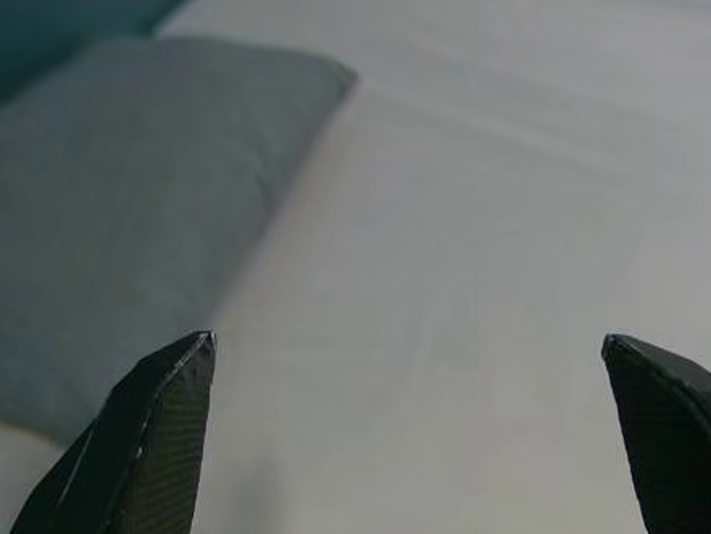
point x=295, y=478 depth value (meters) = 0.413
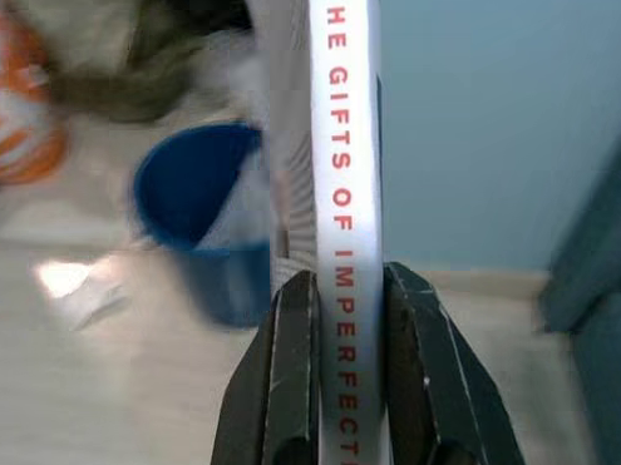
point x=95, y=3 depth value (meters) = 0.981
